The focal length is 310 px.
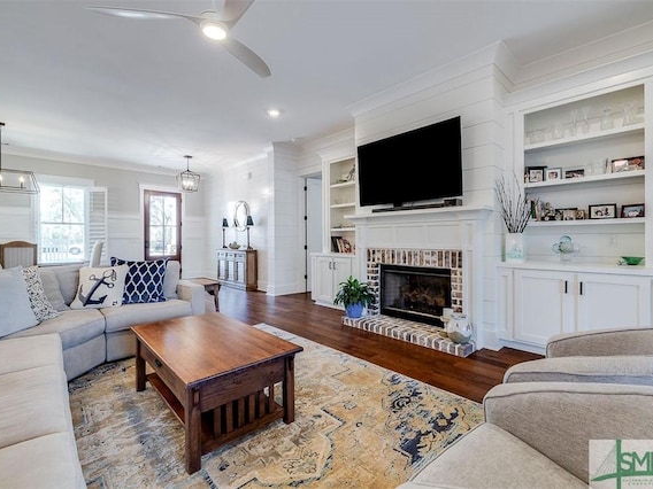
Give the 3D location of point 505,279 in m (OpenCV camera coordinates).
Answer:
(1.79, 0.35, 3.03)

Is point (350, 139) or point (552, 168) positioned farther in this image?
point (350, 139)

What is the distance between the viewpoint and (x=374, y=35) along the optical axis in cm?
273

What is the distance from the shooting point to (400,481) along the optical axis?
1398 millimetres

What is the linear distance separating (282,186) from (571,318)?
4952 millimetres

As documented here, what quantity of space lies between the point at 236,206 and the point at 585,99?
638cm

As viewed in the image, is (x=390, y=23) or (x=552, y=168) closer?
(x=390, y=23)

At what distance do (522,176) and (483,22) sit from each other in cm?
146

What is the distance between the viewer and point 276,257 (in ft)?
19.9

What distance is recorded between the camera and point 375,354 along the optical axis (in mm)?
2951

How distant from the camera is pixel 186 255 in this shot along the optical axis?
26.8ft

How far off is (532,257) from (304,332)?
2.67m

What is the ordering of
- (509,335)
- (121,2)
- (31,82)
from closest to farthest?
1. (121,2)
2. (509,335)
3. (31,82)

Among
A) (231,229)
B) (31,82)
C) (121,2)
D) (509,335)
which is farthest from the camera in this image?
(231,229)

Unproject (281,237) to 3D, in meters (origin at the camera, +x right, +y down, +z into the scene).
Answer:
(-0.88, -0.14, 6.13)

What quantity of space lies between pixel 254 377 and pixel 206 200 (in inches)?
297

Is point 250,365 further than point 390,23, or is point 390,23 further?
point 390,23

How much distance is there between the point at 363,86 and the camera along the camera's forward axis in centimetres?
367

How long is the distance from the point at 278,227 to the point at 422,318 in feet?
11.3

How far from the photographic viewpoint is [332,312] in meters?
4.57

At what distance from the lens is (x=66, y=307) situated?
2.91 meters

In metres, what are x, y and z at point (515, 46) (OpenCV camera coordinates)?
(1.80, -1.89, 2.88)

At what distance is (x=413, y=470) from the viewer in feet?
4.82
